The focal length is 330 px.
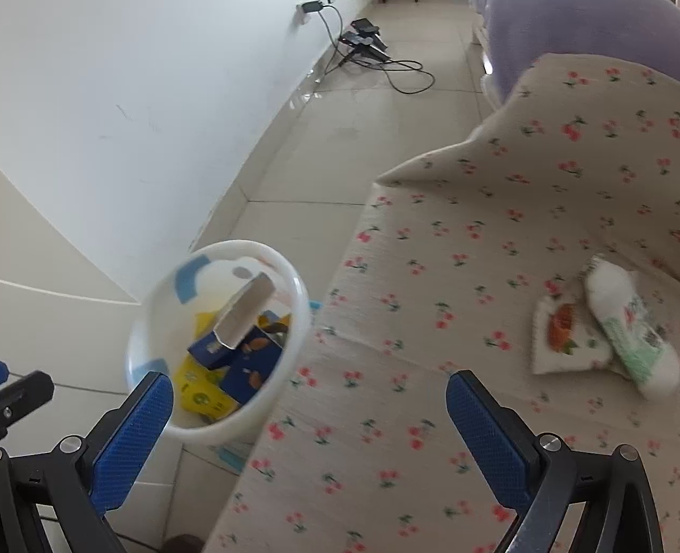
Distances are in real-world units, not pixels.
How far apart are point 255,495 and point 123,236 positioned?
0.48 m

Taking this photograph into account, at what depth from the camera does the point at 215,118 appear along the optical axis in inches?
25.20

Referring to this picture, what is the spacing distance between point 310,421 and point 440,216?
0.598ft

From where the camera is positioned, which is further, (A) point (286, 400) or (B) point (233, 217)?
(B) point (233, 217)

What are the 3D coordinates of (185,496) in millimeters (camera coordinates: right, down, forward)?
(-262, 388, 434)

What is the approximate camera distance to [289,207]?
2.498ft

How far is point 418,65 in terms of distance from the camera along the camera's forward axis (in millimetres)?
1095

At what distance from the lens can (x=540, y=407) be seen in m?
0.17

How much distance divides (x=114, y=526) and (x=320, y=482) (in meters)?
0.44

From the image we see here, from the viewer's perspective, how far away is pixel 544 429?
15.8cm

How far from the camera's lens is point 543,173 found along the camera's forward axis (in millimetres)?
195

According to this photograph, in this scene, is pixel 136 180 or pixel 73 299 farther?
pixel 136 180

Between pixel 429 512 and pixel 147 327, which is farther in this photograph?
pixel 147 327

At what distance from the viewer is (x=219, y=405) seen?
289 millimetres

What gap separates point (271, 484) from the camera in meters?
0.17

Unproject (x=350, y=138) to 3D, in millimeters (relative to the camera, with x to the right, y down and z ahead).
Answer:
(35, -391, 873)

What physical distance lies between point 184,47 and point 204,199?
1.138 feet

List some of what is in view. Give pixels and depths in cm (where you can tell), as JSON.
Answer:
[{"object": "cherry-print tabletop", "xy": [469, 332], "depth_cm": 20.2}, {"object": "bin", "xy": [139, 332], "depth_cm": 27.6}, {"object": "wall", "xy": [123, 39], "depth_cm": 35.6}, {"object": "cables", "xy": [407, 62]}, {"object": "wrappers", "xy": [597, 336]}]
